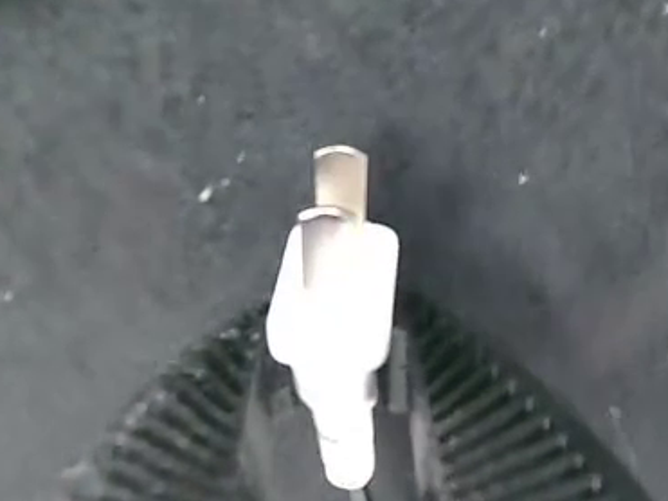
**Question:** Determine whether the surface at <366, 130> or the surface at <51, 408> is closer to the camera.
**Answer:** The surface at <366, 130>.

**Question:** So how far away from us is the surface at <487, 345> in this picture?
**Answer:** 113 mm.

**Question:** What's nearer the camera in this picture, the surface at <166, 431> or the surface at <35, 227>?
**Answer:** The surface at <166, 431>.

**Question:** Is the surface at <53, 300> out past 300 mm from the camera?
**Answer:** Nope.

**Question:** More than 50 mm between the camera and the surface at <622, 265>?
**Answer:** Yep.

